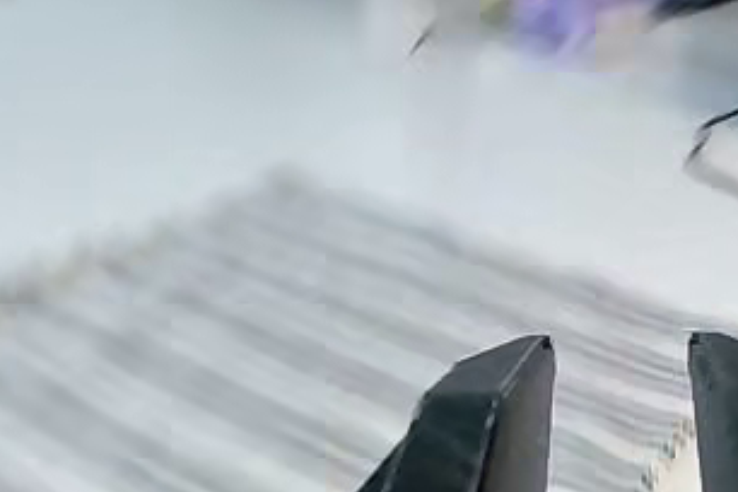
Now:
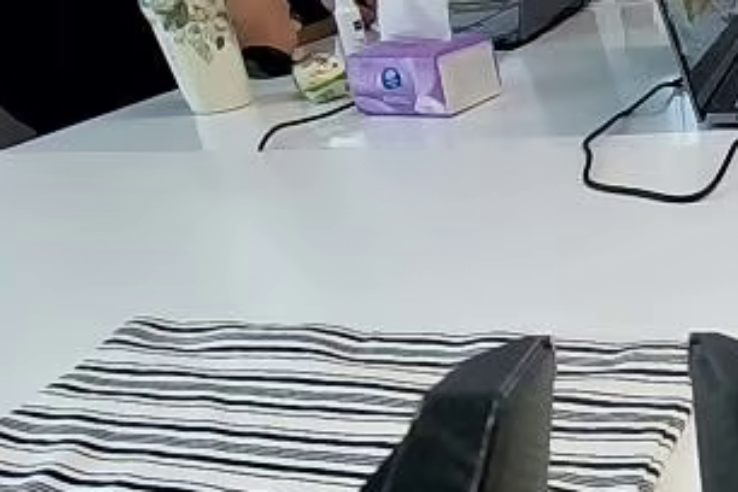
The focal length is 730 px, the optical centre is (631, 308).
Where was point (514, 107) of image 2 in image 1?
[653, 72]
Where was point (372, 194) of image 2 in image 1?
[500, 114]
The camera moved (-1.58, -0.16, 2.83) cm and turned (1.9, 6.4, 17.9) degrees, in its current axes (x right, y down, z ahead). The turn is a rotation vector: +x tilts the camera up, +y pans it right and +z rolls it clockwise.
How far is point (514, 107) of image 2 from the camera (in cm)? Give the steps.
In image 1: (653, 72)
Lens distortion: small
Corrected for the turn = (653, 72) rotated by (-1.9, -6.4, -17.9) degrees = (503, 114)
Disparity in x = 503 − 514 = -11 px
Pixels from centre = 503 − 631 = -128 px
Depth = (focal length × move right − pixels from centre × move ahead) / disparity = (730 × (-1.58) − (-128) × 2.83) / (-11) = (-1153.4 − (-362.24)) / (-11) = -791.16 / (-11) = 71.9 cm
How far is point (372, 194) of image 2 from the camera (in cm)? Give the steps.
In image 1: (500, 114)
Lens distortion: small
Corrected for the turn = (500, 114) rotated by (-1.9, -6.4, -17.9) degrees = (365, 197)
Disparity in x = 365 − 372 = -7 px, too small to triangulate
Depth ≈ 55.2 cm
